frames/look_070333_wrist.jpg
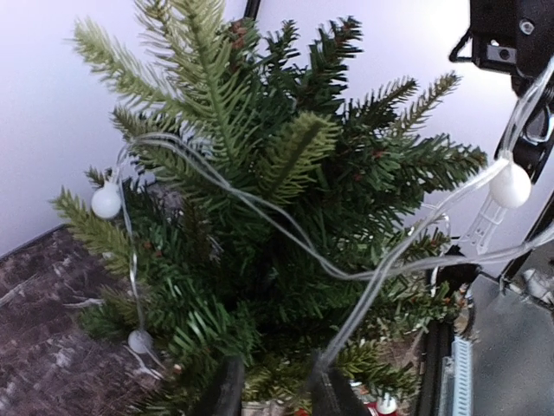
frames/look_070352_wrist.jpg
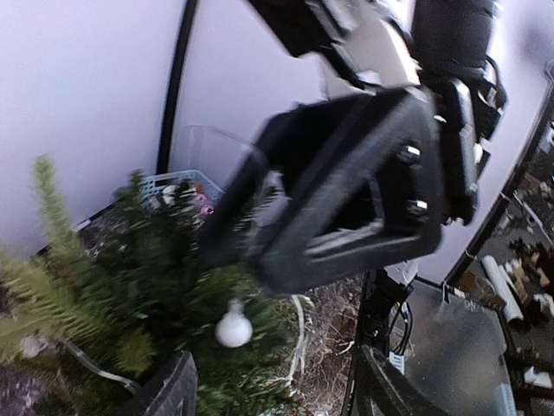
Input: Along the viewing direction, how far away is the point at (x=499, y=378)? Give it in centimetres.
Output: approximately 53.1 centimeters
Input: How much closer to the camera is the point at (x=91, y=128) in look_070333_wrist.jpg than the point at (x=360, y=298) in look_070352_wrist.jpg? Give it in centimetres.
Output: 19.6 centimeters
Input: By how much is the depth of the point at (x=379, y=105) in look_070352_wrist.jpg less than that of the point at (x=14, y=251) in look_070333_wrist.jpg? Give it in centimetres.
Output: 33.1 centimeters
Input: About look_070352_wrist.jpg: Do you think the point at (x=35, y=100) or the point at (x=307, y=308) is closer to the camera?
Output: the point at (x=35, y=100)
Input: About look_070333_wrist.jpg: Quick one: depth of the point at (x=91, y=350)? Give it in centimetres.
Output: approximately 32.6 centimeters
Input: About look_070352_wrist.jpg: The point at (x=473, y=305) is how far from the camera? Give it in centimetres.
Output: approximately 77.9 centimeters
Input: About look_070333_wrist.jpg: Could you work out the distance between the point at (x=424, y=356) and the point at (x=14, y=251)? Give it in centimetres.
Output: approximately 80.3 centimeters
